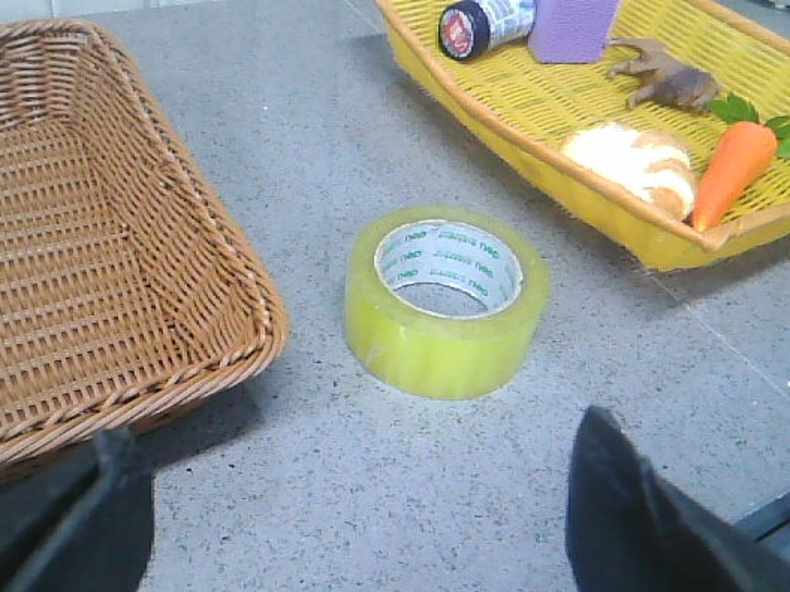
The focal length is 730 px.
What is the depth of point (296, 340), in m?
0.416
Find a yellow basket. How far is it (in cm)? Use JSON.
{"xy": [519, 105], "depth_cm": 61.2}
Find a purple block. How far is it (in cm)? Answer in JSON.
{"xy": [573, 29], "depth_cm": 64.4}
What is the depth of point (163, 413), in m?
0.306
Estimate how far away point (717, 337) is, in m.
0.452
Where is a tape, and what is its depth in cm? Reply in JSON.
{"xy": [433, 355], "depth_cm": 37.3}
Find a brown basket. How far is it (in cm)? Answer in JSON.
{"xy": [84, 292], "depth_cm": 40.5}
